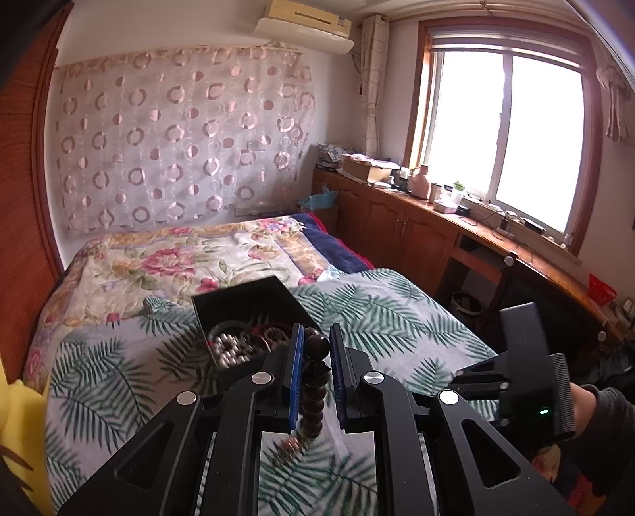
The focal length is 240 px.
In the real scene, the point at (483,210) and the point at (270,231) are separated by 1.4 m, point to point.
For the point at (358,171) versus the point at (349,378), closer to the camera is the point at (349,378).
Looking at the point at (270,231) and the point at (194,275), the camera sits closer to the point at (194,275).
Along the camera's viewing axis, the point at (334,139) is 2.2 m out.
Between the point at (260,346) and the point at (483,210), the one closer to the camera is the point at (260,346).
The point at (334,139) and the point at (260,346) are 2.3 m apart.
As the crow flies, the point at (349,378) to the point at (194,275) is 1.0 m.
